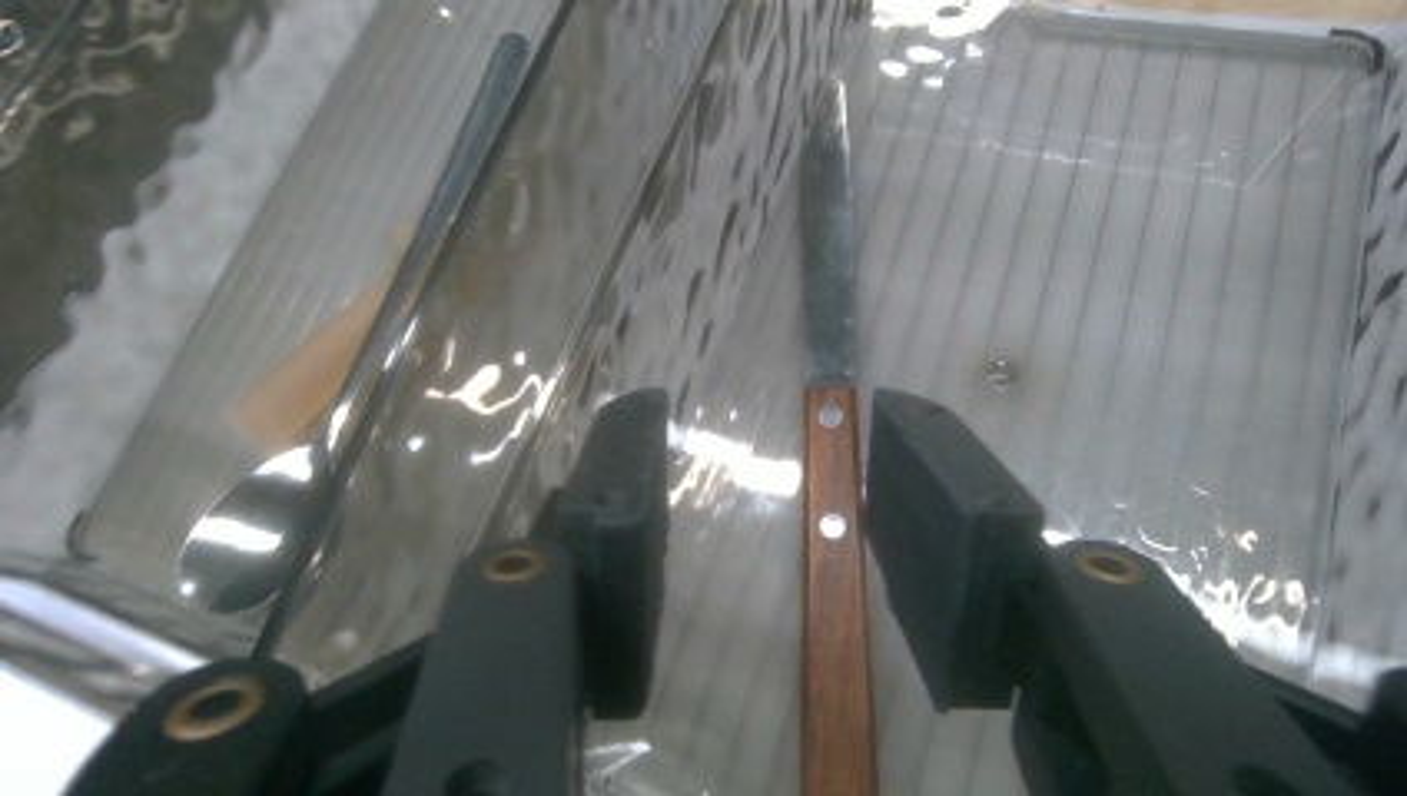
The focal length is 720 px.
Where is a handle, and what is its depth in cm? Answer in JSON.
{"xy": [837, 701], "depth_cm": 16.1}
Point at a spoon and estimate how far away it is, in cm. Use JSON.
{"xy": [250, 542], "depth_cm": 19.9}
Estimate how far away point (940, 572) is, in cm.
8.1
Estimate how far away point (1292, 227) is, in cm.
18.8
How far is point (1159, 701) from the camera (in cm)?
5.4
